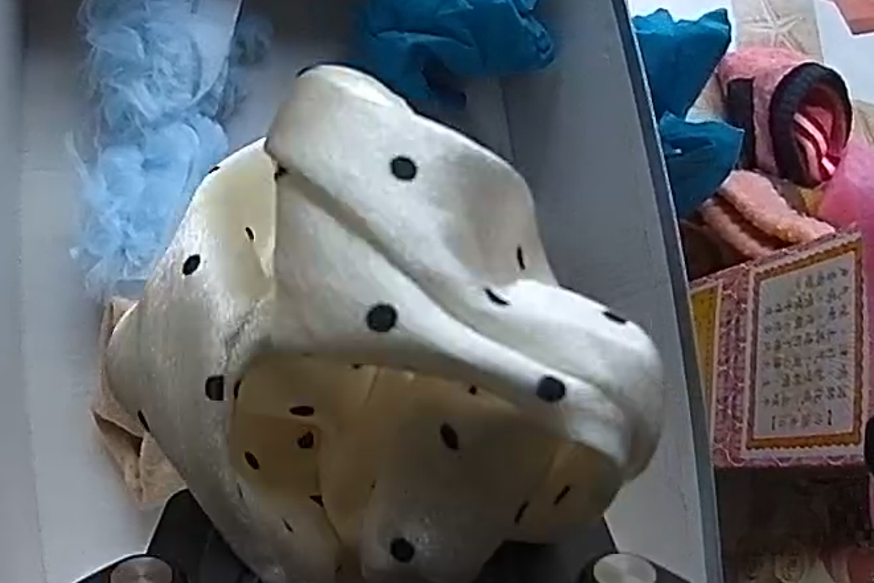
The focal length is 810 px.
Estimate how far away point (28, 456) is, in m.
0.26
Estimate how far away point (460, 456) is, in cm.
7.2
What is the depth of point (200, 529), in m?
0.09
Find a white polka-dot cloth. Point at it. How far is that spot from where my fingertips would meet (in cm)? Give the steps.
Where the fingertips would meet: at (375, 430), depth ≈ 13.1 cm
White polka-dot cloth: at (357, 357), depth ≈ 6.8 cm
Ahead = object depth − fingertip depth = 6.8 − 13.1 = -6.3 cm
Right of the fingertips ≈ -0.1 cm
Down from the fingertips ≈ -2.3 cm
Distance = √(ahead² + right² + down²) = √((-6.3)² + (-0.1)² + (-2.3)²) = 6.7 cm
